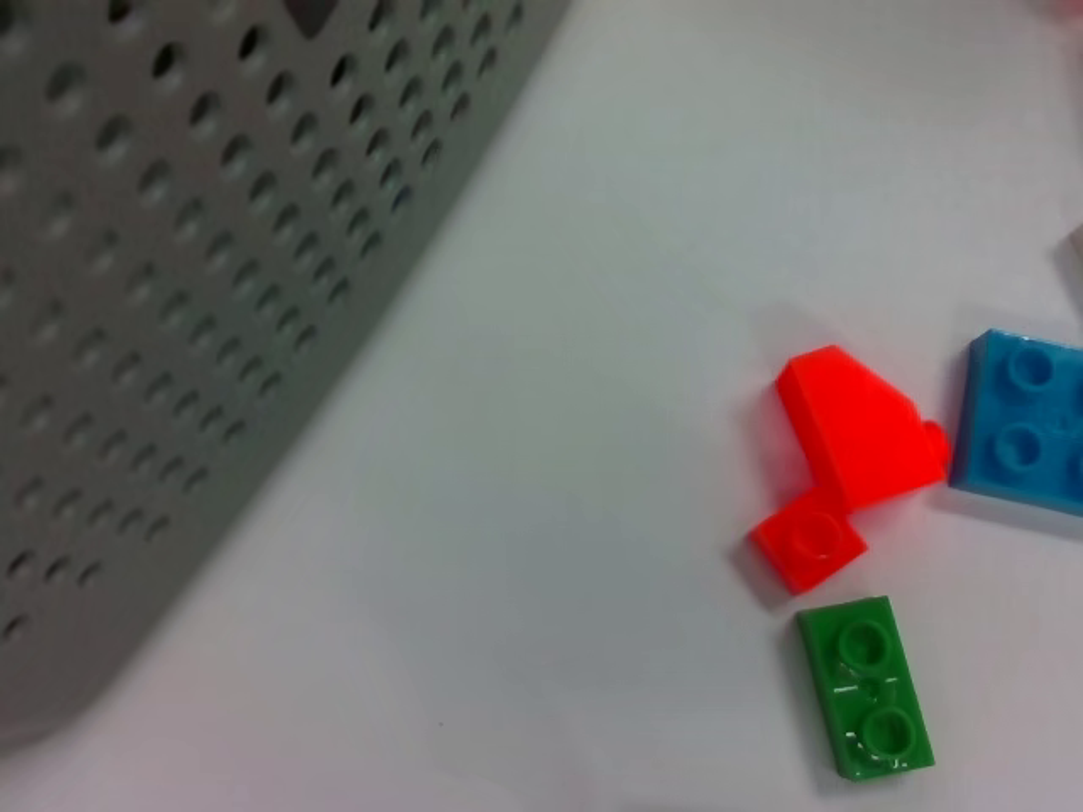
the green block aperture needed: 1.7 cm
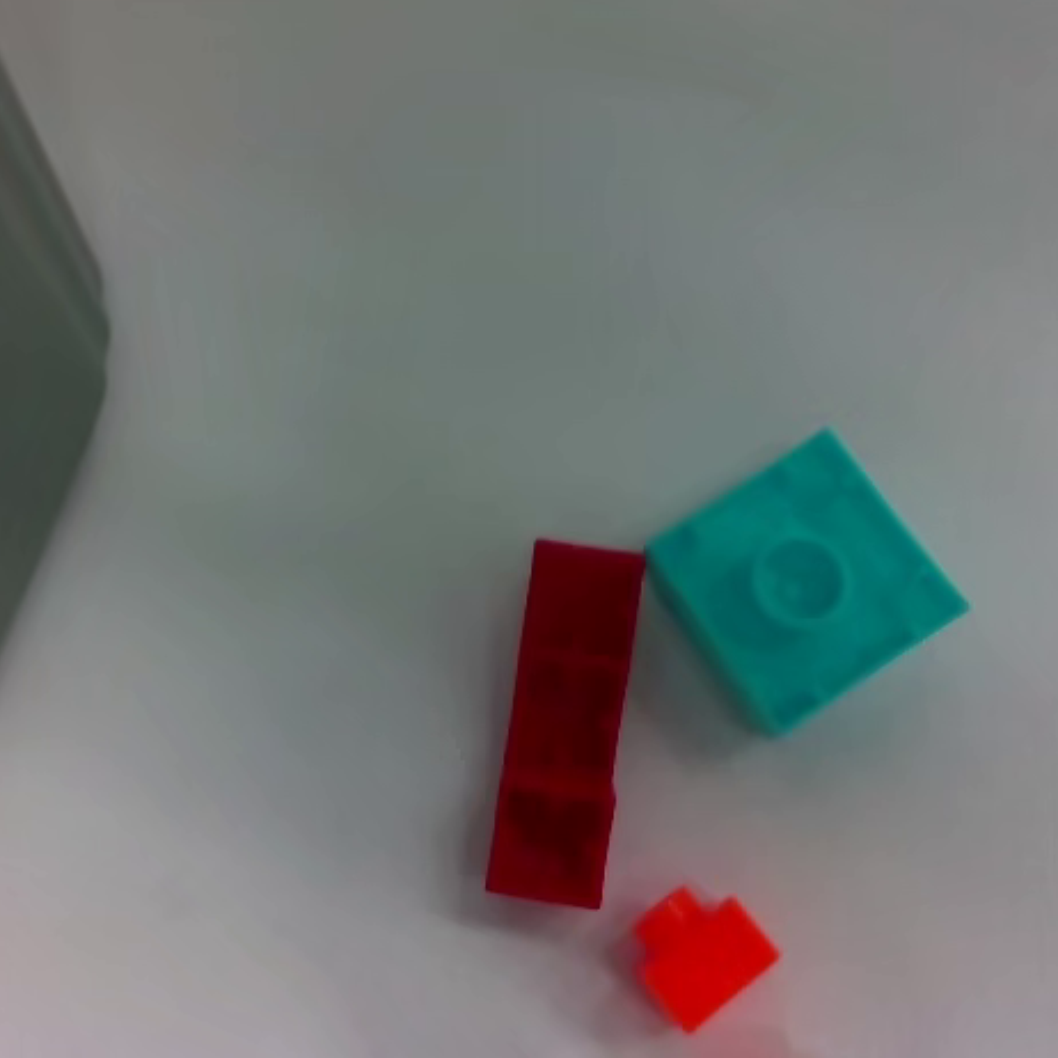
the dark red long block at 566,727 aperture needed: 1.5 cm
